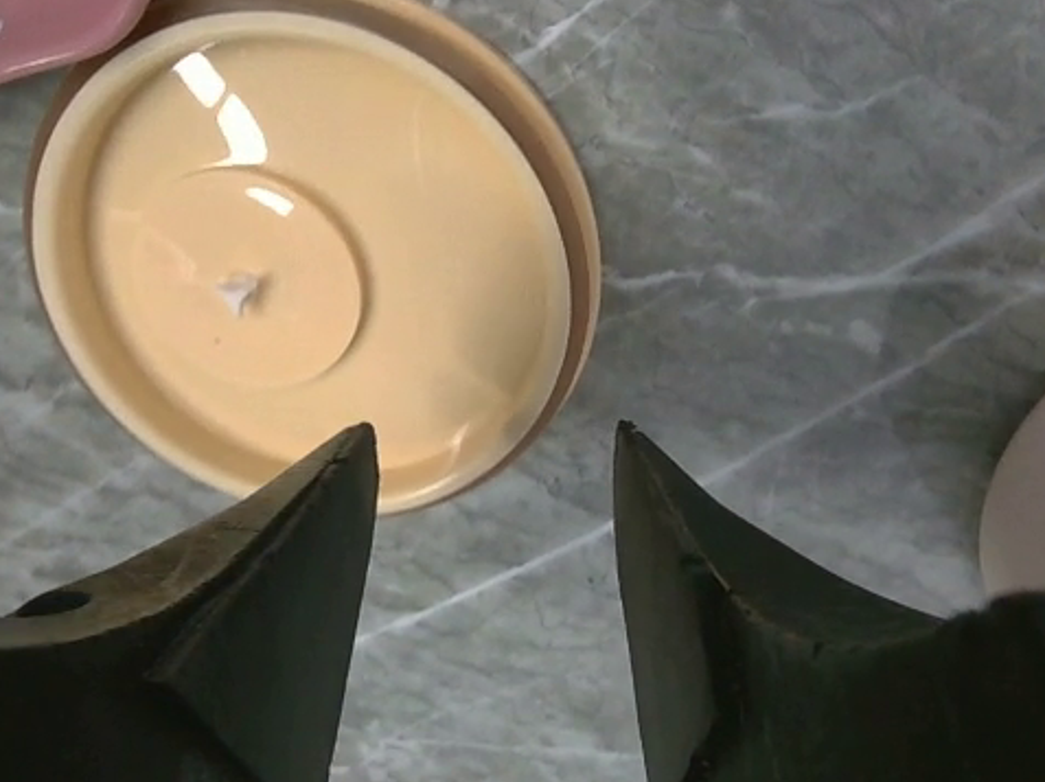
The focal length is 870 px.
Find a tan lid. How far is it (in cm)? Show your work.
Location: (296, 237)
Opposite edges: (138, 37), (502, 463)
Size in pixels = √((502 − 138)² + (463 − 37)²) = 560 px
True size ≈ 10.4 cm
Distance from the camera = focal length × true size / size in pixels = 870 × 10.4 / 560 = 16.2 cm
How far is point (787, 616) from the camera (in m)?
0.07
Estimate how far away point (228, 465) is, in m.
0.19
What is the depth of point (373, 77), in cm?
15.1
